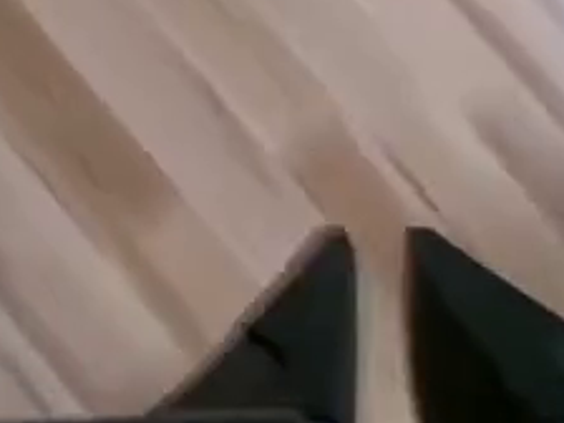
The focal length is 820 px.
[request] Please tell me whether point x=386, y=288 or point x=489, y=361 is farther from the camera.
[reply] point x=386, y=288
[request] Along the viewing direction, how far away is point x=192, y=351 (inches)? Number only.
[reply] 14.2
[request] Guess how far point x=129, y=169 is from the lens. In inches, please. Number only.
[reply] 14.5
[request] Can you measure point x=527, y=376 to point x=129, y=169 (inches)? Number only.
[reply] 12.4
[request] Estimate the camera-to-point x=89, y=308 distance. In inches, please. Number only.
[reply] 13.9
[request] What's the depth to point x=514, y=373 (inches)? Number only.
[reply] 2.7
